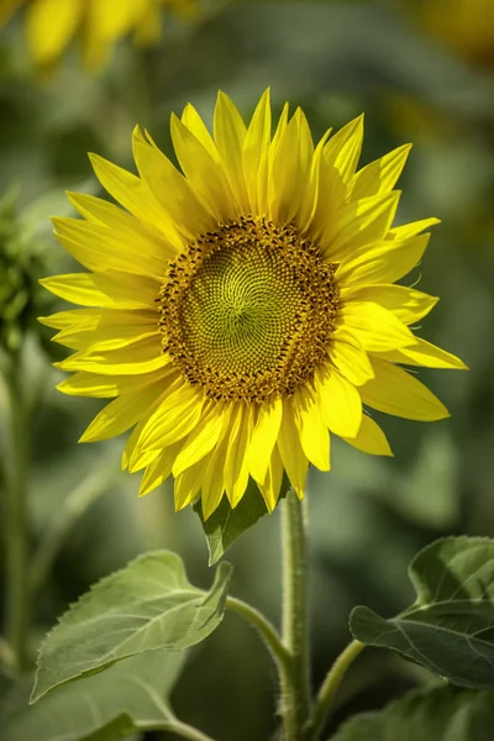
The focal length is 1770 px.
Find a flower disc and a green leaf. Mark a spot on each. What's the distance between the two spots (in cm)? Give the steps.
Flower disc: pixel (243, 303), depth ≈ 81.5 cm
Green leaf: pixel (131, 618), depth ≈ 81.7 cm
Offset in the image plane ≈ 15.4 cm
Depth offset = 81.7 - 81.5 = 0.2 cm
Distance = sqrt(offset in the image plane^2 + depth offset^2) = sqrt(15.4^2 + 0.2^2) = 15.4 cm
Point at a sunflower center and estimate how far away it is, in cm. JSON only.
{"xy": [248, 310], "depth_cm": 81.4}
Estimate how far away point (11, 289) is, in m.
0.923
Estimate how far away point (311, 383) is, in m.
0.793
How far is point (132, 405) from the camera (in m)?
0.803
